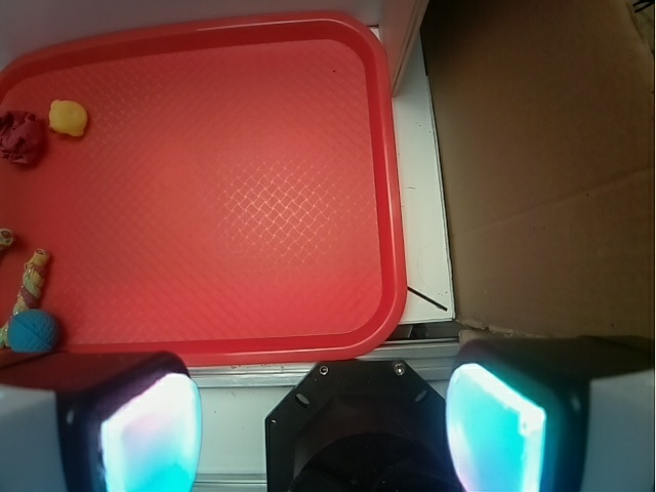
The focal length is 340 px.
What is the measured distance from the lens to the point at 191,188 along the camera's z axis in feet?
0.941

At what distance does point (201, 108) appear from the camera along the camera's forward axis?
11.55 inches

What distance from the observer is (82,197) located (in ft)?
0.939

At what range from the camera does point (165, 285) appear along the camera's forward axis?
280mm

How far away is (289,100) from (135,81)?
142 millimetres

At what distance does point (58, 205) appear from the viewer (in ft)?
0.937

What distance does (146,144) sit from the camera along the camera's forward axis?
29.0 centimetres

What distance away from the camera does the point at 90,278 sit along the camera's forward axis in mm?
280

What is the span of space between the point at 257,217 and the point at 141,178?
10.7cm

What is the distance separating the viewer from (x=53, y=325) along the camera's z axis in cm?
26.9

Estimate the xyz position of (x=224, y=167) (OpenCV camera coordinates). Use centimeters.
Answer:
(-7.4, -7.1, 28.9)

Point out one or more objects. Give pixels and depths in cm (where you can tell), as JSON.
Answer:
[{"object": "foil wad", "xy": [21, 138]}, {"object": "duck", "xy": [69, 117]}, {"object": "cardboard panel", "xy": [543, 165]}, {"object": "tray", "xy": [237, 204], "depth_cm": 28.6}]

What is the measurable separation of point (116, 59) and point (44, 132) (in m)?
0.094

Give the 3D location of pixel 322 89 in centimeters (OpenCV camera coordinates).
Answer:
(1.0, -14.3, 29.6)

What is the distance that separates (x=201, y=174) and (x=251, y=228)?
6.4cm
